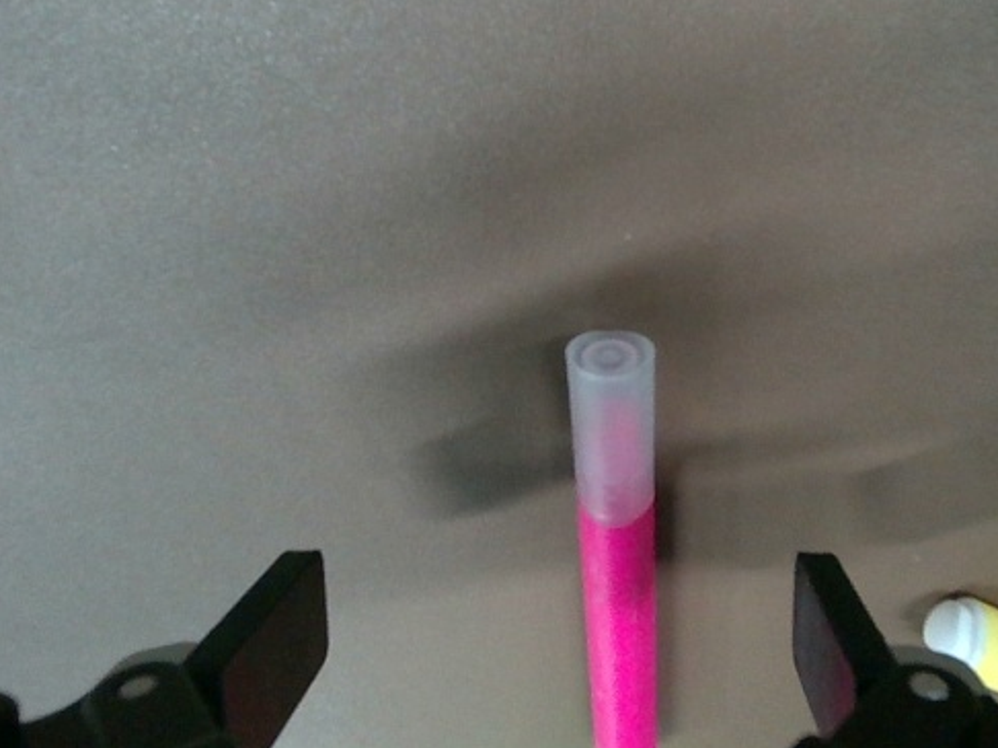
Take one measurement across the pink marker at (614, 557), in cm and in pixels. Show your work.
Physical span ≈ 1.5 cm
Edge pixels: (581, 558), (653, 557)
Span in the image = √((653 - 581)² + (558 - 557)²) = 72 px
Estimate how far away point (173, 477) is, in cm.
18.1
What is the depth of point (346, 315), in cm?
15.2
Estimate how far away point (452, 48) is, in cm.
12.3
